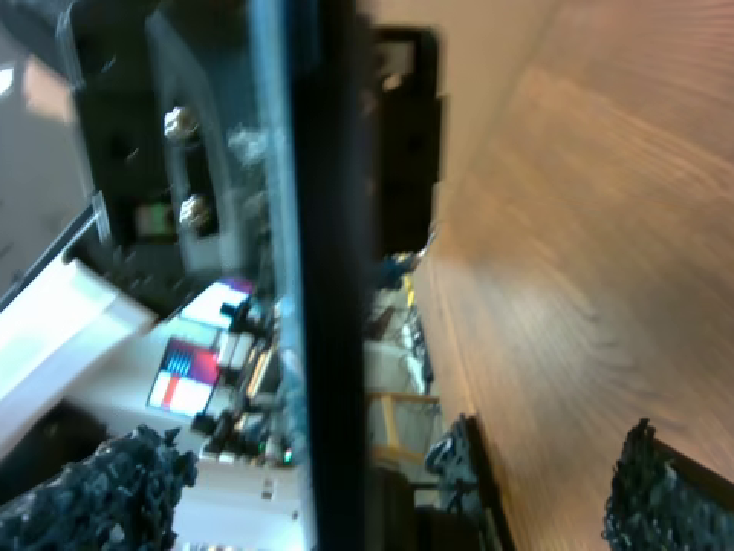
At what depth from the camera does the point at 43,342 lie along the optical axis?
10.40 inches

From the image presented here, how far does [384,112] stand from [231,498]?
1.112ft

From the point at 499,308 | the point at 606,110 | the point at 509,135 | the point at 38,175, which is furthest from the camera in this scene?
the point at 38,175

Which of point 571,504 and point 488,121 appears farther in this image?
point 488,121

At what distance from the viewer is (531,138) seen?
0.690 metres

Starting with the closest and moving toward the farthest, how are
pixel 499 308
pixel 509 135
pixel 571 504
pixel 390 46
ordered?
pixel 390 46, pixel 571 504, pixel 499 308, pixel 509 135

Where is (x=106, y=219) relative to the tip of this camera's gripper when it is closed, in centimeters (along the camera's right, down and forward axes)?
(-8.0, -5.0, 5.0)

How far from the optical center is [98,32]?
0.124m

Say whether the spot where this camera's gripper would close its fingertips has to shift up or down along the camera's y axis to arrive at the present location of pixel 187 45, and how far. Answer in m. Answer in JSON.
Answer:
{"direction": "up", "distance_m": 0.077}

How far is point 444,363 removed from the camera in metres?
0.717

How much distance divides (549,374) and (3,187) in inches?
184.54

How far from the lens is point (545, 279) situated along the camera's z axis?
1.786 ft

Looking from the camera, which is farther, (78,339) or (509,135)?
(509,135)

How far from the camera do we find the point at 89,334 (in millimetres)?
260

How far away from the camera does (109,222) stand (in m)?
0.145

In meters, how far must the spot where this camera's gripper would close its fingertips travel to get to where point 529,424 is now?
0.440

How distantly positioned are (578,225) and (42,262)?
0.470m

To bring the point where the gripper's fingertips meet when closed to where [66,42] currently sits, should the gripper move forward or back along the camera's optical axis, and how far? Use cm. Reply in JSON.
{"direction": "forward", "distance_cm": 2.9}

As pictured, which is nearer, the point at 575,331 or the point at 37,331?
the point at 37,331

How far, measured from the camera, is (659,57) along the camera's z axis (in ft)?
1.574

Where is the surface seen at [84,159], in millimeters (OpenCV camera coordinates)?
(-76, -31, 138)

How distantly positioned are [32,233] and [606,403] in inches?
190.22

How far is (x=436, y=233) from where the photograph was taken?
926mm

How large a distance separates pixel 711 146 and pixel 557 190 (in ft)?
0.670

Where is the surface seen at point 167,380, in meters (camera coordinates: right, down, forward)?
(-1.443, 0.763, 3.709)

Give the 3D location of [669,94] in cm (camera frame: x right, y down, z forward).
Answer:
(28.8, -17.3, 44.9)

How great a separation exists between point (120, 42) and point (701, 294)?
386 mm
